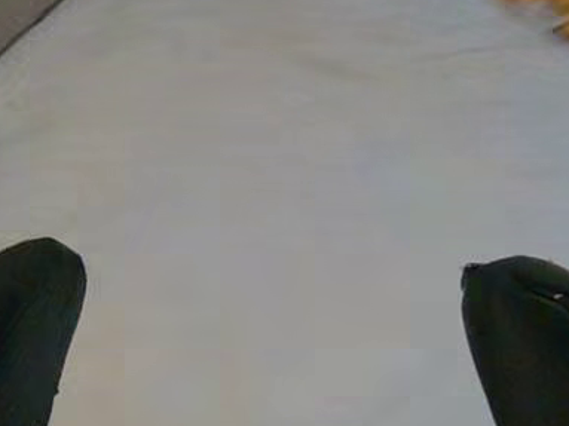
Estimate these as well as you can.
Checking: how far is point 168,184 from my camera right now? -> 499 mm
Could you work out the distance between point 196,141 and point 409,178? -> 194 mm
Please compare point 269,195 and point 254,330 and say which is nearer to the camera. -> Point 254,330
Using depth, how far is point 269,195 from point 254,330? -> 144 mm
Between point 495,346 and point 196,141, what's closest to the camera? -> Point 495,346
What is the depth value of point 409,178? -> 498 mm
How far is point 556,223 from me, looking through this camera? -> 445 mm
